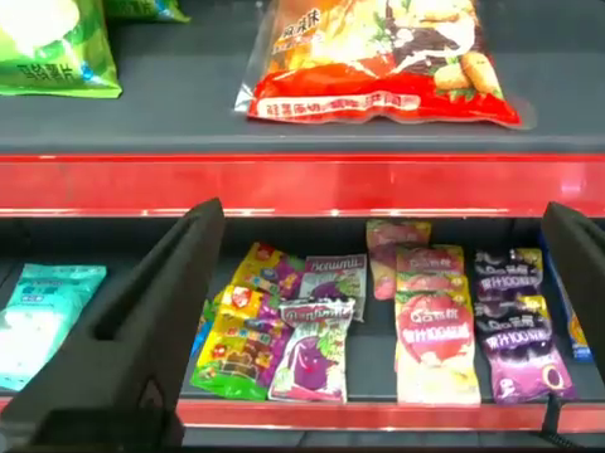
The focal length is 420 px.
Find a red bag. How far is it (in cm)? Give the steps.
Location: (381, 57)
Opposite edges: (261, 58), (493, 64)
Size in the image = sqrt((493 - 261)^2 + (64 - 58)^2) = 232 px
Actual size: about 15.2 cm
Distance = focal length * actual size / size in the image = 420 * 15.2 / 232 = 27.5 cm
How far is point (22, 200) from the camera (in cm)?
26.9
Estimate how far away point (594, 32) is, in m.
0.382
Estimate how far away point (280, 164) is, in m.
0.253
